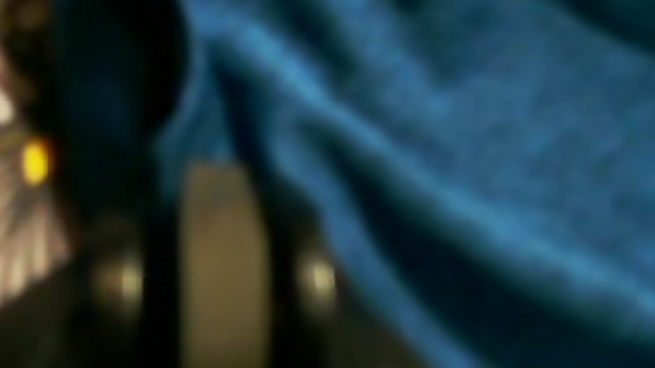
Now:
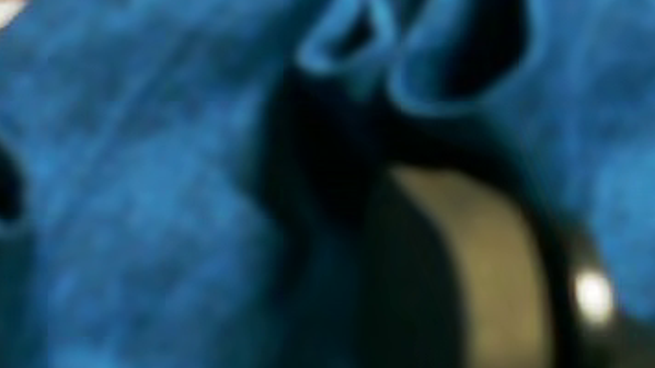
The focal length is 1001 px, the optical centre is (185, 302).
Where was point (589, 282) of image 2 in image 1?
moved
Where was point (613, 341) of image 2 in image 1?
on the gripper
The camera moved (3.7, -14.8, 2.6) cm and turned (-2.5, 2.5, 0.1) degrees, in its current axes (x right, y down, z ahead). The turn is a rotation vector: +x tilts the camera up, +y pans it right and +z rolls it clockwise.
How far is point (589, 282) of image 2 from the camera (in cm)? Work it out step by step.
Match in image 1: it moved, so can't triangulate
Depth ≈ 8.6 cm
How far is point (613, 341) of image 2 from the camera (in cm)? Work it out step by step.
Match in image 1: it moves with the camera, so can't triangulate
Depth ≈ 8.5 cm
